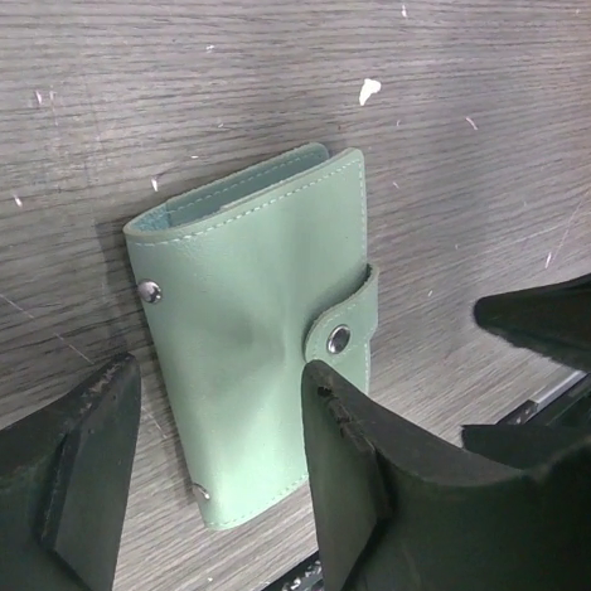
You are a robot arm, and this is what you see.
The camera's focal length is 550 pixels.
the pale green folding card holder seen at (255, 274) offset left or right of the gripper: Right: 1.0cm.
